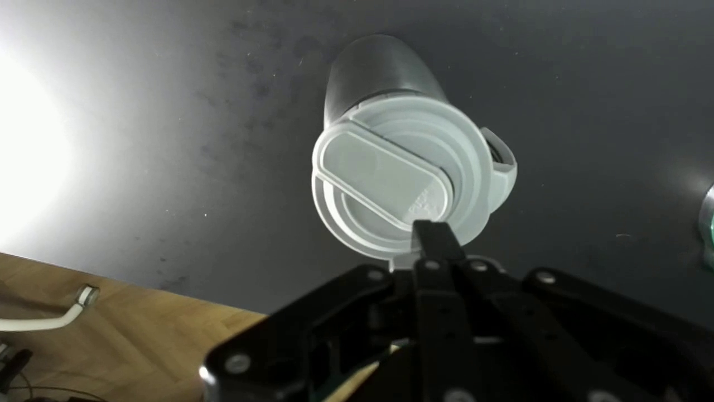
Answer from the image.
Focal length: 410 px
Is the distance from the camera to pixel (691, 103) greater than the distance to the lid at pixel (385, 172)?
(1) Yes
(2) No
(1)
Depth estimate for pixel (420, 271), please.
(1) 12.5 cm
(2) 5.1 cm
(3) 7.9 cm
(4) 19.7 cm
(1)
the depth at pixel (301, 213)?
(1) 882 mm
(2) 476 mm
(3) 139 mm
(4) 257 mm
(2)
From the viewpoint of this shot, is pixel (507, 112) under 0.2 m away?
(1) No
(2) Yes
(1)
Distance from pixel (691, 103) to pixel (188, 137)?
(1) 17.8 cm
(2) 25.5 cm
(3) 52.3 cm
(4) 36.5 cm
(3)
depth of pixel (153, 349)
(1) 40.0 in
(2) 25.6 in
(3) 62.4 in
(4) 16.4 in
(3)
